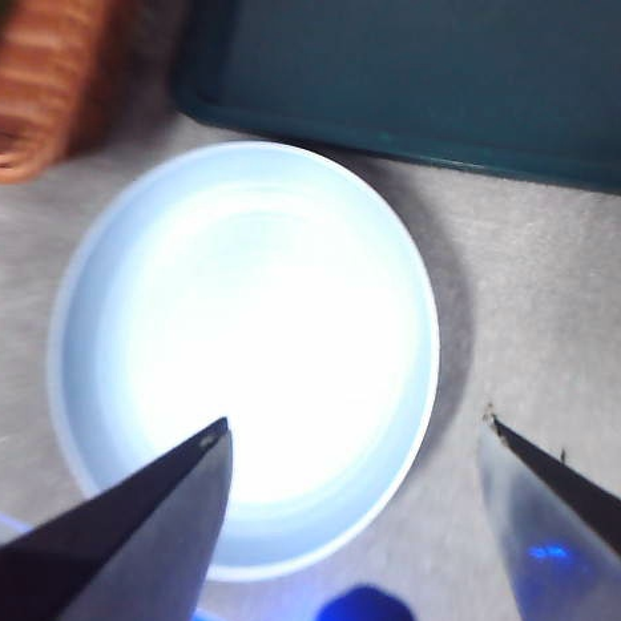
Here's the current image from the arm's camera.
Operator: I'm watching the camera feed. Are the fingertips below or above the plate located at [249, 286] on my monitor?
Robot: Below
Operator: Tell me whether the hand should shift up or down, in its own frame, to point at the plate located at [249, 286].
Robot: Down
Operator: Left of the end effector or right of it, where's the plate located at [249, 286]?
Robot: Left
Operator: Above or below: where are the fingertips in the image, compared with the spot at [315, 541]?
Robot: Above
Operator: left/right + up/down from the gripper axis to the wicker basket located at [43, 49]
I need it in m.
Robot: 0.182 m left, then 0.091 m up
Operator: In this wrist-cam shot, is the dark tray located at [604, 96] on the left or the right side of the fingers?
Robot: Right
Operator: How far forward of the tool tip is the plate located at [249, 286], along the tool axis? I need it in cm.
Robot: 17.7 cm
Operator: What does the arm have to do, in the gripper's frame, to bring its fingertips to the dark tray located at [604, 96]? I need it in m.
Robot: 0.107 m right, then 0.067 m up, then 0.161 m forward
